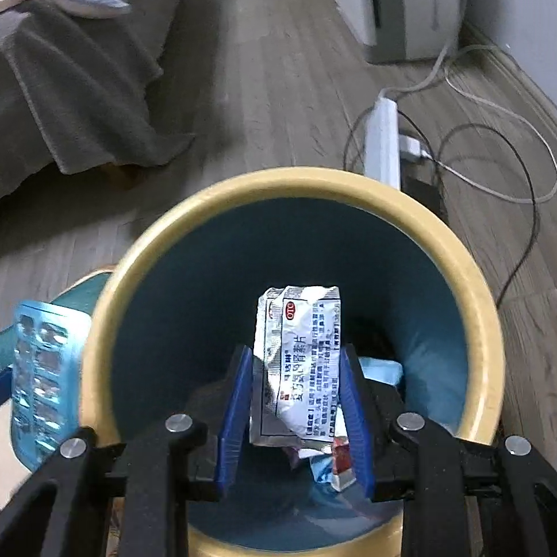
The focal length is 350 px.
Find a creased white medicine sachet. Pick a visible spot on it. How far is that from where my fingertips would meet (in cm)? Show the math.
Where the fingertips would meet: pixel (297, 369), depth ≈ 12.9 cm
Creased white medicine sachet: pixel (300, 356), depth ≈ 12.0 cm
Ahead = object depth - fingertip depth = 12.0 - 12.9 = -0.9 cm
Right of the fingertips ≈ 0.1 cm
Down from the fingertips ≈ -0.8 cm
Distance = sqrt(ahead^2 + right^2 + down^2) = sqrt((-0.9)^2 + 0.1^2 + (-0.8)^2) = 1.2 cm
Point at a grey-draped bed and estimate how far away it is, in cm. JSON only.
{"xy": [30, 68], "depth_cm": 36.1}
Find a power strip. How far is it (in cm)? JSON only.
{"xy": [386, 137], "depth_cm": 50.2}
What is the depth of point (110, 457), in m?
0.065
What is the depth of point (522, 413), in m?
0.354
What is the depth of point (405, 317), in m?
0.298
